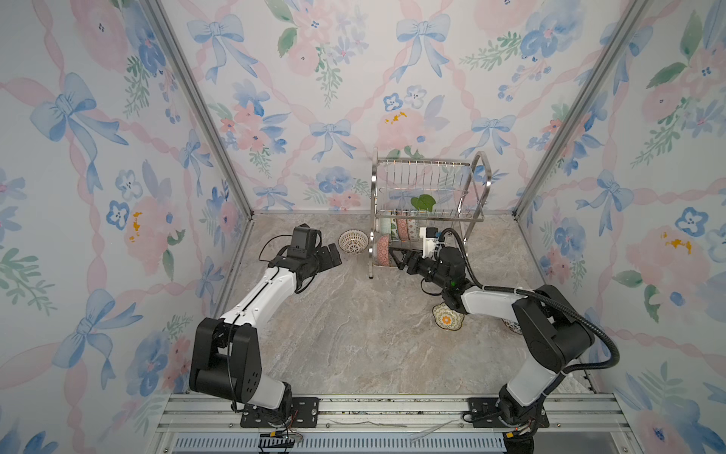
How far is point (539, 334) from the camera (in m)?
0.48
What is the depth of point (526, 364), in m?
0.58
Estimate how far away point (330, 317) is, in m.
0.93
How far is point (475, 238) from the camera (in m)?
1.15
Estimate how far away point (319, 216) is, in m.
1.22
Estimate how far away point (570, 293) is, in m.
0.94
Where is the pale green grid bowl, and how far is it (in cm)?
(385, 222), 101.7 cm
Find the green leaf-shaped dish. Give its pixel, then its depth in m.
(425, 202), 0.874 m
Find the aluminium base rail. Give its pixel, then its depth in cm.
(413, 419), 75.1 cm
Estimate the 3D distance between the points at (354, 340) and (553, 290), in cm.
57.0
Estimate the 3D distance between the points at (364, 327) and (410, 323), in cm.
15.0
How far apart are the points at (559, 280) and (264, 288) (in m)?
1.01
